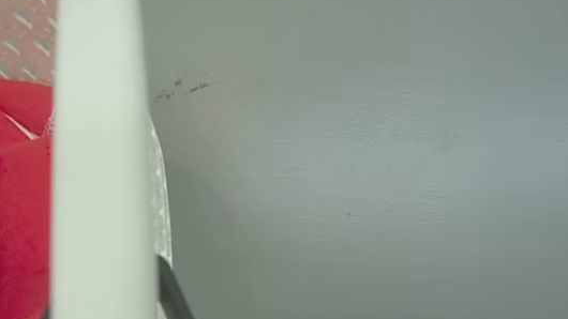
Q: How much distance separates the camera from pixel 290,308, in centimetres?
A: Maybe 32.5cm.
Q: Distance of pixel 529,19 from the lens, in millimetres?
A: Roughly 358mm from the viewpoint.
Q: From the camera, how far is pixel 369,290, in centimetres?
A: Approximately 32.7cm.
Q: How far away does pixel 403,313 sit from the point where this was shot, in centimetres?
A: Its depth is about 32.2cm.
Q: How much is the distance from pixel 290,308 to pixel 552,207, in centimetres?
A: About 15.1cm apart.
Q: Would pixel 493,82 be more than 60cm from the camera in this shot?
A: no
